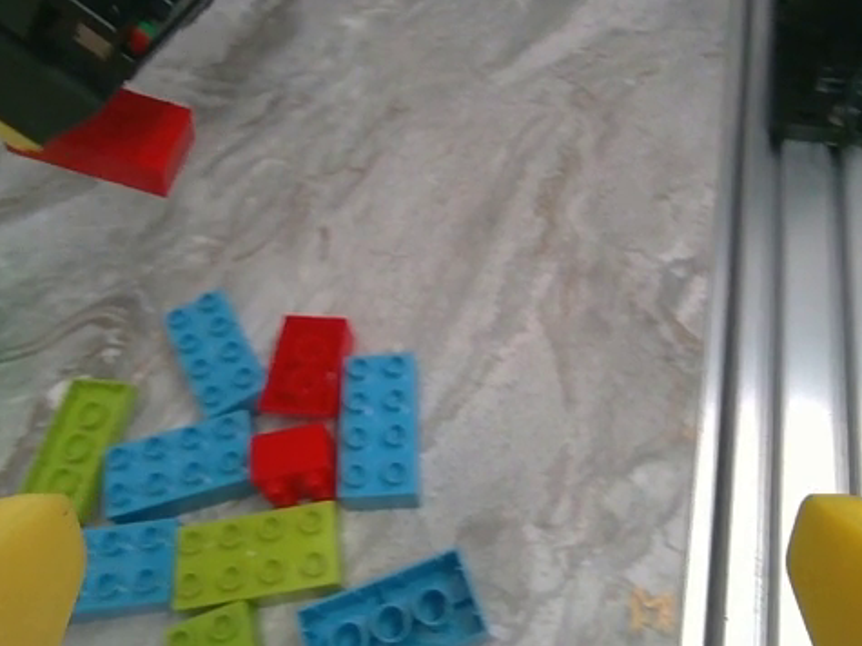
Q: If we keep only the pixel columns to the left of the red brick near (104, 142)'s center, is the loose legos's center kept?
A: No.
Q: If the robot pushed the red brick near (104, 142) sideways toward the loose legos, would it push to the right or left, as seen by the camera?
A: Right.
Q: In a y-up frame laid over the photo, is the y component of the offset vector from the red brick near (104, 142) toward the loose legos positive or negative?
A: Negative.
